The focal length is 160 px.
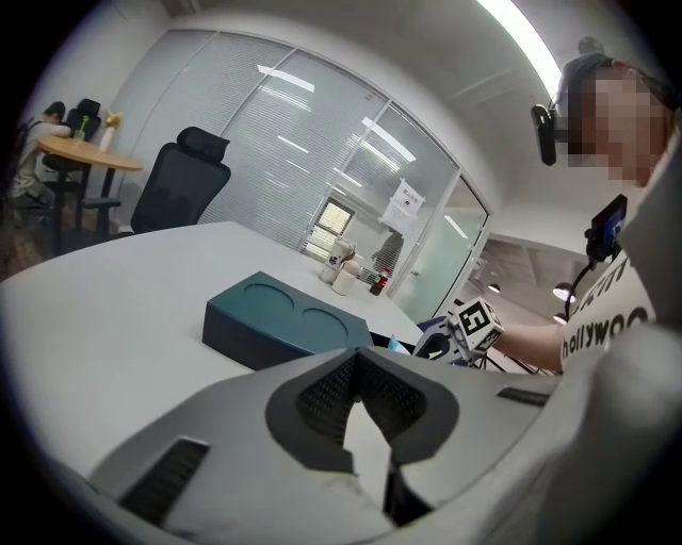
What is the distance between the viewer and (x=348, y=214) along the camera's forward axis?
4.533 feet

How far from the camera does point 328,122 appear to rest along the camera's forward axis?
108.2cm

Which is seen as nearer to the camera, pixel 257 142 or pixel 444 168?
pixel 257 142

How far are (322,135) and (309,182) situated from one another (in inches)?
16.97

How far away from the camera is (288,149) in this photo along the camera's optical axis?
108.1cm

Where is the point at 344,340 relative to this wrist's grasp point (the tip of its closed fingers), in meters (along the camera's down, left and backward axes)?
(0.055, 0.014, -0.123)

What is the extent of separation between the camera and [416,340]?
545 millimetres

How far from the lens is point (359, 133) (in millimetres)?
1173

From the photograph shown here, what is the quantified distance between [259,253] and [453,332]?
2.090ft

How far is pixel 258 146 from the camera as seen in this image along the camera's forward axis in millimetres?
1006

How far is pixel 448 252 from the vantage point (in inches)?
74.64

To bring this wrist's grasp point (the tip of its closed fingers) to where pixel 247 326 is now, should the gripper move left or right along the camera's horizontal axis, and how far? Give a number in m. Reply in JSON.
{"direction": "left", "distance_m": 0.123}

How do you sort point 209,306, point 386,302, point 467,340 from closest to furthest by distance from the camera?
point 209,306 < point 467,340 < point 386,302

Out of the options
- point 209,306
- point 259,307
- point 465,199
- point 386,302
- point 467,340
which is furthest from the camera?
point 465,199

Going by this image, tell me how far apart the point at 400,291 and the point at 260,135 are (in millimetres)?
2055

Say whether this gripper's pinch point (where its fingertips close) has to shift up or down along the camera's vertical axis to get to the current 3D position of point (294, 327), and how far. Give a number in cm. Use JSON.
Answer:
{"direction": "down", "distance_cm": 2.4}

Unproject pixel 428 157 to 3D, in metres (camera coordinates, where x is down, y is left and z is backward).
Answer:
(-1.203, -0.853, -1.403)

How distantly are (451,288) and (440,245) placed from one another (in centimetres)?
73.5

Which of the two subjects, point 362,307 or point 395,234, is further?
point 395,234

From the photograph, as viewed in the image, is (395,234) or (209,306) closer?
(209,306)

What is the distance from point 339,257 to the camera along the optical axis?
0.626 metres

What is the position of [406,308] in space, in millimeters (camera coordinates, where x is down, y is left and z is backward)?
(495, -728, -1936)

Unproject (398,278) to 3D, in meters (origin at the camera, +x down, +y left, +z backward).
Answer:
(0.101, -0.539, -1.718)

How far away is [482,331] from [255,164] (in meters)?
1.606

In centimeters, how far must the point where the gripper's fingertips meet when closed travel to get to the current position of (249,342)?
14.1

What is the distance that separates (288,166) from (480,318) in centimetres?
148.1

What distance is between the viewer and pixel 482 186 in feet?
5.585
